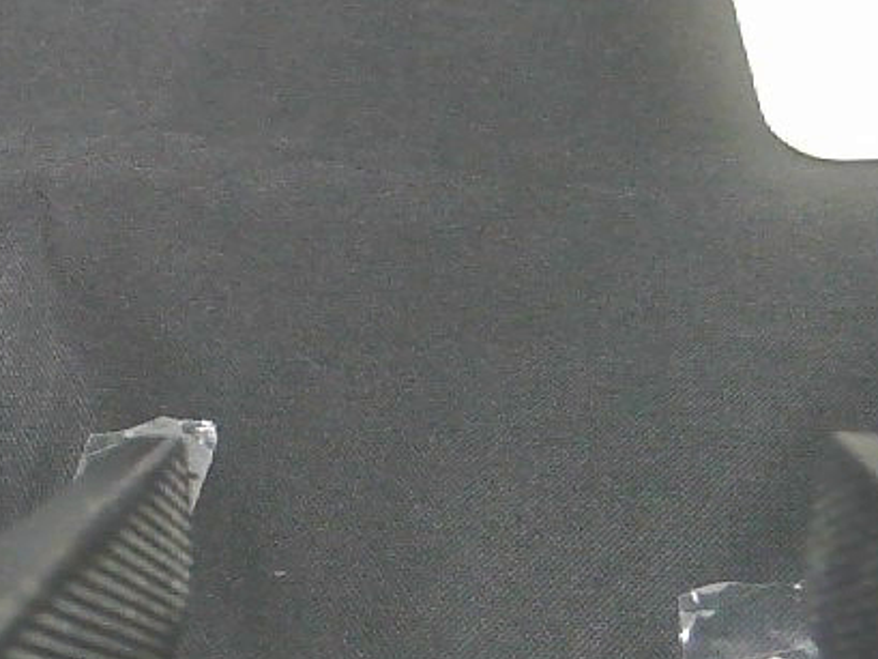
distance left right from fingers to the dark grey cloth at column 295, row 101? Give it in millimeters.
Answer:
left: 89
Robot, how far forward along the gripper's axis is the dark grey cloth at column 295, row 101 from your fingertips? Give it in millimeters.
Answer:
404
